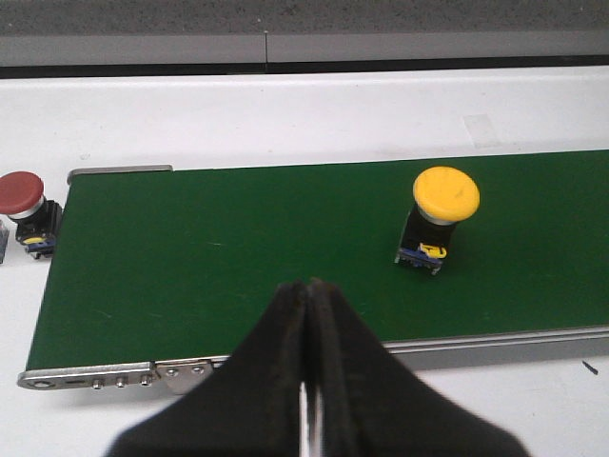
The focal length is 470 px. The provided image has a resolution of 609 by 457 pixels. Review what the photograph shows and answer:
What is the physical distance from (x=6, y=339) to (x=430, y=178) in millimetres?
331

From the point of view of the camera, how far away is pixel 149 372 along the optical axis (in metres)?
0.28

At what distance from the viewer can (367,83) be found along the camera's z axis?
0.53 meters

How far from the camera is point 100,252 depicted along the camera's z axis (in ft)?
1.06

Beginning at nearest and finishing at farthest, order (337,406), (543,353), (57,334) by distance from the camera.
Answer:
(337,406) < (57,334) < (543,353)

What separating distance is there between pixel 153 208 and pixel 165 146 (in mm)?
140

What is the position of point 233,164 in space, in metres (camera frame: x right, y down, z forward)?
(-0.071, -0.042, 0.459)

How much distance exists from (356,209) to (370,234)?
0.02 meters

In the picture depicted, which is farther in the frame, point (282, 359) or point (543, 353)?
point (543, 353)

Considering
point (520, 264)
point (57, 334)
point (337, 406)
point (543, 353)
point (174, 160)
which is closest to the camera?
point (337, 406)

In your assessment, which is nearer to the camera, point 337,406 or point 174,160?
point 337,406

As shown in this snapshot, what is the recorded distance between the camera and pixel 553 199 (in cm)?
36.3

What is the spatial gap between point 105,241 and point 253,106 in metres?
0.24

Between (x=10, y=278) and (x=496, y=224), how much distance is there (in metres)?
0.38

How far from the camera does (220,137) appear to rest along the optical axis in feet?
1.57

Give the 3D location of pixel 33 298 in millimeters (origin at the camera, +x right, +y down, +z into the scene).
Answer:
(-215, 72, 373)

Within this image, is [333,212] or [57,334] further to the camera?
[333,212]

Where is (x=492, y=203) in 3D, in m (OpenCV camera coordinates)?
(0.143, -0.003, 0.359)

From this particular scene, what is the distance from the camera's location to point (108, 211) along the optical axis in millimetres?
343

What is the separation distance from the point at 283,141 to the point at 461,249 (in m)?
0.22

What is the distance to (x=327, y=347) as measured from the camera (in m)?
0.09

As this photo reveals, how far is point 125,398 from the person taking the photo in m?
0.34

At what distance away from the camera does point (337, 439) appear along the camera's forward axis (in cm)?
6.6
